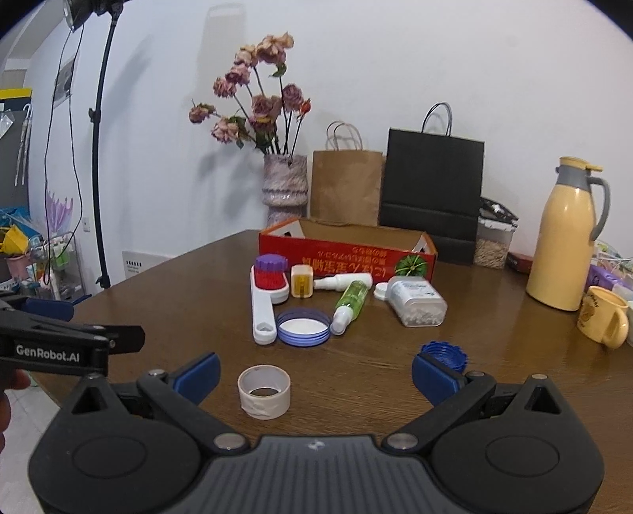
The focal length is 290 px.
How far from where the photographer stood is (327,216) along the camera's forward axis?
805 millimetres

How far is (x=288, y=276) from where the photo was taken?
0.524m

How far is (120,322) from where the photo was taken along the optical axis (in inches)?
13.31

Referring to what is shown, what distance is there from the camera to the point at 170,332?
0.331 m

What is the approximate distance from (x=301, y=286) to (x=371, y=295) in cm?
11.6

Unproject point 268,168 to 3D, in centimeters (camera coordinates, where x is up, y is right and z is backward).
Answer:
(32.1, -13.6, -75.1)

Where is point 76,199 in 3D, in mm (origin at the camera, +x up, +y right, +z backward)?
(498, -1397, -1220)

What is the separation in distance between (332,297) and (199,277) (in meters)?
0.247

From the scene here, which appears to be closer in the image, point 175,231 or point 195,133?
point 195,133

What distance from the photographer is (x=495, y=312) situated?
427 millimetres

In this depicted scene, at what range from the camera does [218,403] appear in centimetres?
23.2

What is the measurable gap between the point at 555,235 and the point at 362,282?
0.405 m

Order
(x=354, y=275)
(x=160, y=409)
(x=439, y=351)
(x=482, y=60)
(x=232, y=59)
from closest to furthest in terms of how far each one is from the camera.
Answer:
(x=160, y=409) < (x=439, y=351) < (x=354, y=275) < (x=482, y=60) < (x=232, y=59)

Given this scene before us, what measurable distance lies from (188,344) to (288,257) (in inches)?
10.76

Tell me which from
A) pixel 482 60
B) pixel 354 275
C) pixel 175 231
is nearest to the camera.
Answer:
pixel 354 275

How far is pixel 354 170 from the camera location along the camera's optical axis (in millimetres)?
743

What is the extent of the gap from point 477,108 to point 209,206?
93.5 centimetres

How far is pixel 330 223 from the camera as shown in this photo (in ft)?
2.365

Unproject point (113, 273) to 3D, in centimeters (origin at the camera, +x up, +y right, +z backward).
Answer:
(6.5, -108.4, -128.7)

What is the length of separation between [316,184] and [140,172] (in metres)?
0.817

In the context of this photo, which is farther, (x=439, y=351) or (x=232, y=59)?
(x=232, y=59)

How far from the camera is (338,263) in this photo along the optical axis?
51.8cm

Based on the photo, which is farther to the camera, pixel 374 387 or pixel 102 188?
pixel 102 188
